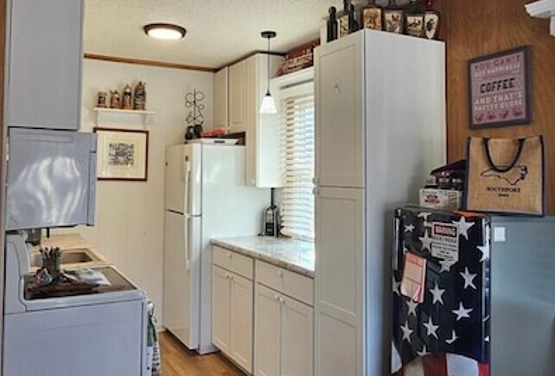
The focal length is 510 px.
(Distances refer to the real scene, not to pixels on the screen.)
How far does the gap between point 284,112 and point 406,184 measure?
1.71 metres

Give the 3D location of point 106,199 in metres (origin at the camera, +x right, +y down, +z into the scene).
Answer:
(-1.47, 0.10, 4.31)

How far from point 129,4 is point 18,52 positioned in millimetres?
1039

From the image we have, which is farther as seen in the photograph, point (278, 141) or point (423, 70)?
point (278, 141)

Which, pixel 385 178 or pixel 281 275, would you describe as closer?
pixel 385 178

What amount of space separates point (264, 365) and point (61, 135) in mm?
2094

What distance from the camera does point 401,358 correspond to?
7.66 ft

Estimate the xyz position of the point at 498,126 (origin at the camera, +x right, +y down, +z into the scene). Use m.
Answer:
(1.05, -0.29, 2.46)

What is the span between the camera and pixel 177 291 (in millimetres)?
4272

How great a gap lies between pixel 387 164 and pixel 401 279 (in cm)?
56

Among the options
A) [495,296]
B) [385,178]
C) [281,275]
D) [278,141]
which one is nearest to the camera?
[495,296]

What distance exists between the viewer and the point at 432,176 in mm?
2490

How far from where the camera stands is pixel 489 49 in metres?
2.48

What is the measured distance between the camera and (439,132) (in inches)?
106

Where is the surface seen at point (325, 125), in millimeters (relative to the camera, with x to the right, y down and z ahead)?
(257, -343, 2772)

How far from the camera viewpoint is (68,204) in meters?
2.12

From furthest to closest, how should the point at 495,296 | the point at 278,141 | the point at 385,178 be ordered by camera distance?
the point at 278,141, the point at 385,178, the point at 495,296

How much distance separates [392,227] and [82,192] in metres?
1.47

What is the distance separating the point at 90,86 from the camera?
4194mm

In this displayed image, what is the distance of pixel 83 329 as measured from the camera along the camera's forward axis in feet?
6.96

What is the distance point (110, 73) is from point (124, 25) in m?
1.06

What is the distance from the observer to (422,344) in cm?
222

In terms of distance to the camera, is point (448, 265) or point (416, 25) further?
point (416, 25)
